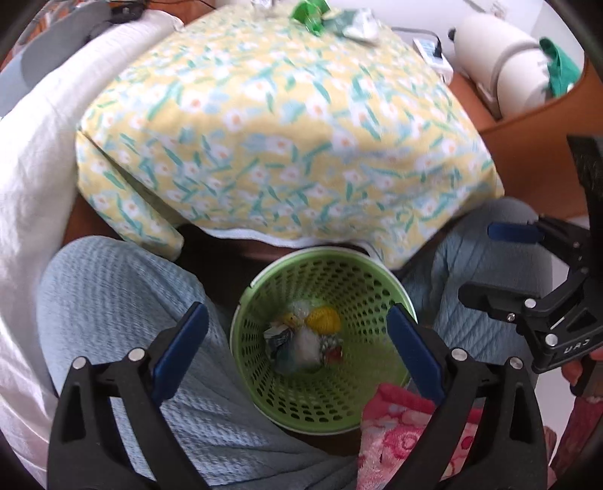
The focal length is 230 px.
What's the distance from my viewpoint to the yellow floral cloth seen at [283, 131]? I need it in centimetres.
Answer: It's about 15.4 cm away.
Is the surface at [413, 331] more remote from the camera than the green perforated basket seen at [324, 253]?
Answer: no
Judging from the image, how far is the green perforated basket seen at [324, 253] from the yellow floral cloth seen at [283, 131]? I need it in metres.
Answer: Straight line: 0.202 m.
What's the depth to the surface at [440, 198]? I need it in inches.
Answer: It's roughly 8.0 in from the lens.
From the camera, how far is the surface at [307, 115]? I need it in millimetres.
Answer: That's 146 mm.
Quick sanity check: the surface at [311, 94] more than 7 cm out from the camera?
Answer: yes
